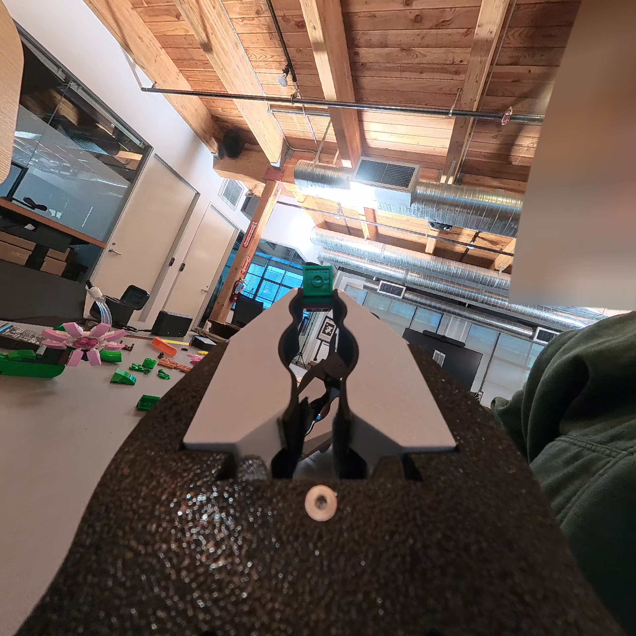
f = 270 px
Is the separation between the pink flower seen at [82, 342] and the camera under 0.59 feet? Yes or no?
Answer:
No.
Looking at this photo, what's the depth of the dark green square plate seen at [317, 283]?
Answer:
Roughly 0.5 feet.
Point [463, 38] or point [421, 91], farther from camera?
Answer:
Point [421, 91].
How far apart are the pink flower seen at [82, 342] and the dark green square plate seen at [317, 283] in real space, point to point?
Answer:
Roughly 0.8 feet.
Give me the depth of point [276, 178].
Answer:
Roughly 13.7 feet.
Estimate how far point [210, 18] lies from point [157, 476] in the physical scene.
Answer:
Roughly 12.7 feet.
